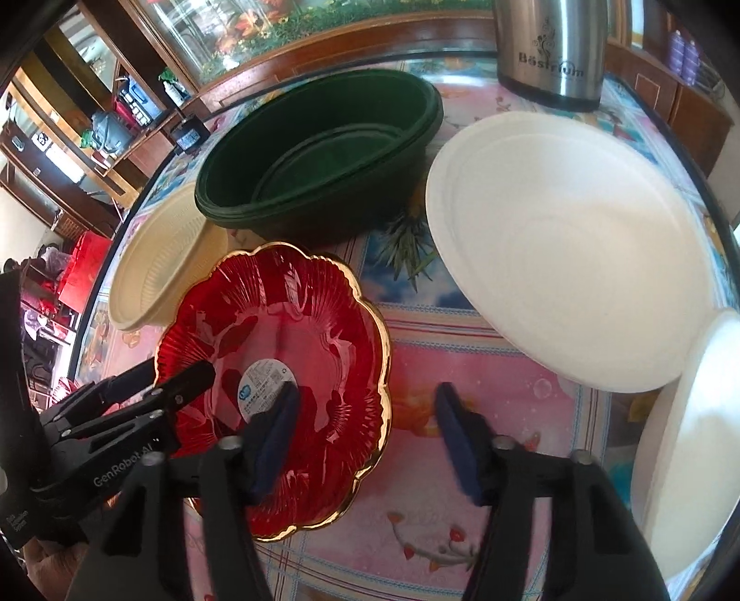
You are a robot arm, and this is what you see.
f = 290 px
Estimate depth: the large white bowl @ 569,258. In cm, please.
13 centimetres
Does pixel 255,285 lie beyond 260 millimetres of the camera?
No
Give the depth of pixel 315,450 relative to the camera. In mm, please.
128 millimetres
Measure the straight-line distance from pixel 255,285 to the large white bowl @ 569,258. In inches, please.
7 inches
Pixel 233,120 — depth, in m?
0.35 metres
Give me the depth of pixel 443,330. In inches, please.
5 inches
